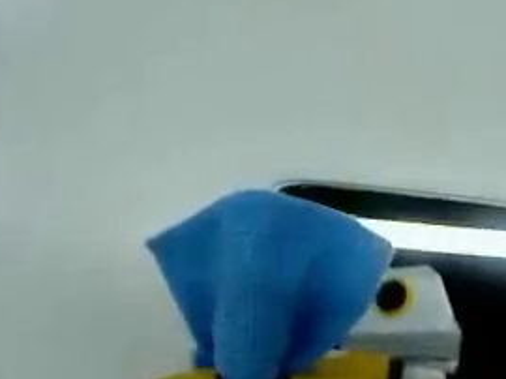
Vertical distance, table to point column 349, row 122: 0.0cm
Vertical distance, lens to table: 14.1cm
